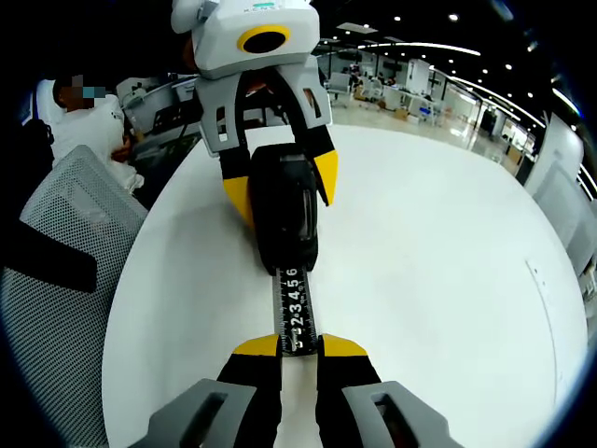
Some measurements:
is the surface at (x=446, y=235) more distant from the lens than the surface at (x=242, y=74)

yes

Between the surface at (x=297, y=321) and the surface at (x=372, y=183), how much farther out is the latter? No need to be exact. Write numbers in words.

one hundred twenty millimetres

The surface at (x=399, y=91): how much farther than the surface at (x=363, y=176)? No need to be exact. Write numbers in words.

two thousand five hundred sixty-nine millimetres

